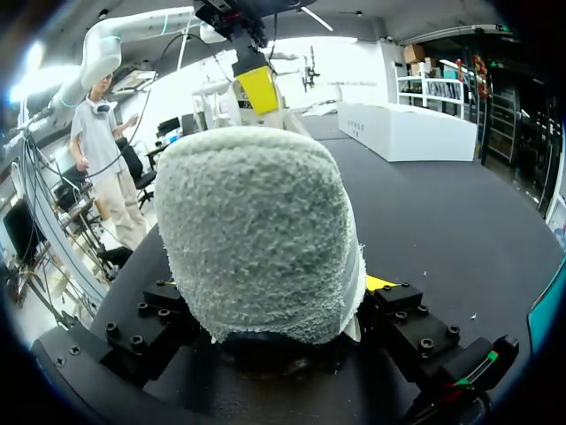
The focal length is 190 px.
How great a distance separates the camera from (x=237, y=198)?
45mm

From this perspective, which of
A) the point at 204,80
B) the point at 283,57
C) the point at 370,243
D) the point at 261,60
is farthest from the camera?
the point at 204,80

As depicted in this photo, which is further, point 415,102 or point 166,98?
point 166,98

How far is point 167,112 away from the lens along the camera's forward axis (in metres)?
3.446

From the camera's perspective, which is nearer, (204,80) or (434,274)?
(434,274)

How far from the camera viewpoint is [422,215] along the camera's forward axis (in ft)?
0.556

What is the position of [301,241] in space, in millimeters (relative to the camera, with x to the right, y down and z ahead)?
(4, 9, 49)

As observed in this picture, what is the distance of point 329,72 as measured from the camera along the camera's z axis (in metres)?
3.084

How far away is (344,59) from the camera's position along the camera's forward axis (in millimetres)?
2951

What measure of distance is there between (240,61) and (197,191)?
12.6 cm

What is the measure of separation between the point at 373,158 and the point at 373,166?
0.141 ft

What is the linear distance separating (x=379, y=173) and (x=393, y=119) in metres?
0.109

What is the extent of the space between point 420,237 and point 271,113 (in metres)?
0.176

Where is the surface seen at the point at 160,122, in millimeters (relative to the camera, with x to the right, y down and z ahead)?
(-2995, -2084, 3450)

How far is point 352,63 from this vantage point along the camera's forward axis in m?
2.975

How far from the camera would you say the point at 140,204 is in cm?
207.5

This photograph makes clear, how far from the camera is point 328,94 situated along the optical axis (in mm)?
3265

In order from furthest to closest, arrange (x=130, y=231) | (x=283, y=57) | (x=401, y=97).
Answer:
(x=401, y=97) > (x=283, y=57) > (x=130, y=231)

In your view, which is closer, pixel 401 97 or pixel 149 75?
pixel 149 75

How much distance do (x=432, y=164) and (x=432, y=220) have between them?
0.208m

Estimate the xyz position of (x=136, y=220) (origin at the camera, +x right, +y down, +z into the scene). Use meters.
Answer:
(-1.025, 0.077, 1.002)

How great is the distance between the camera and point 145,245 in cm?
19.9

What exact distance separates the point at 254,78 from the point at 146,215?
2525mm
